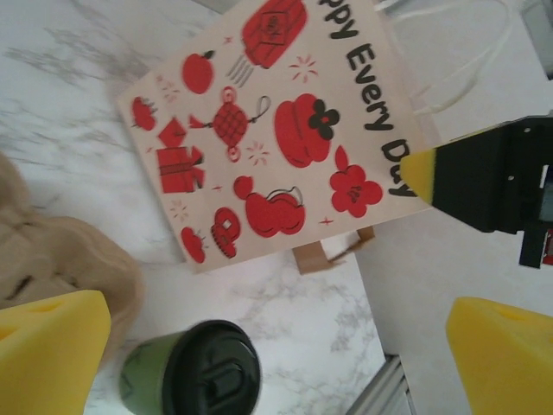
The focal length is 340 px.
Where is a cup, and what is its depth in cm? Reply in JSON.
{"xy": [199, 371], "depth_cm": 23.3}
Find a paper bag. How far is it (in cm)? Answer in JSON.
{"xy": [273, 131], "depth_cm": 28.2}
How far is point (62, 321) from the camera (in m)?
0.08
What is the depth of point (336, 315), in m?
0.60
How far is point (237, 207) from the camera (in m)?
0.32
